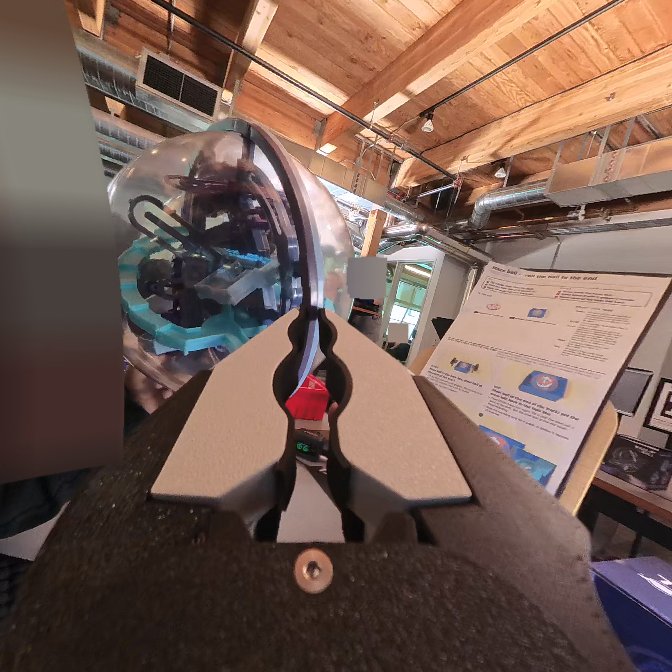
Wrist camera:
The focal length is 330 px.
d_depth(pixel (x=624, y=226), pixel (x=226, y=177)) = 3.89 m
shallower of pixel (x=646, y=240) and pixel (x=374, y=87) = Pixel (x=374, y=87)
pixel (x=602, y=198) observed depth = 3.07 m
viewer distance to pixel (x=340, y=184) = 4.09 m
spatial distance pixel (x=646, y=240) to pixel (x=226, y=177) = 5.17 m
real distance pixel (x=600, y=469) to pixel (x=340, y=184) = 3.72 m
